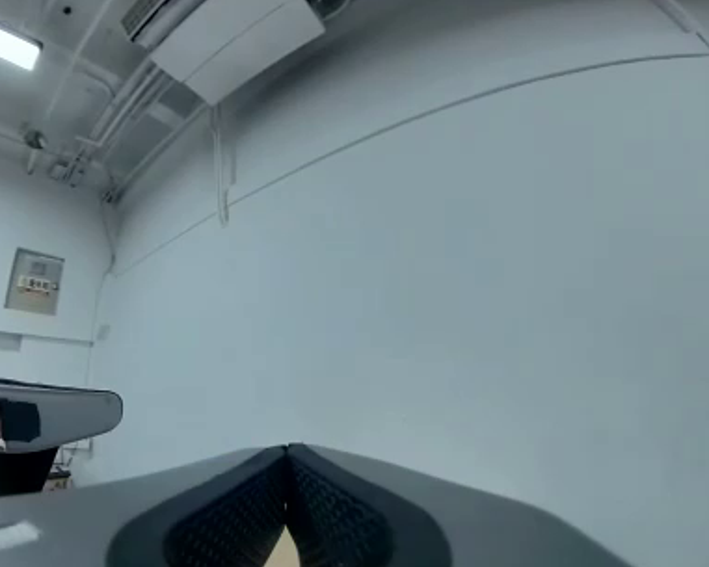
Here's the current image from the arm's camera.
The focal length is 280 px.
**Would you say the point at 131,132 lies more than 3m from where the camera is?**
no

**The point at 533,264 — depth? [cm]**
79.8cm

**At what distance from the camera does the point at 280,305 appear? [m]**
1.124m

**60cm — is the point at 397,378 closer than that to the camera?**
no

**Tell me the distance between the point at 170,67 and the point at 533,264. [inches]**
75.1in

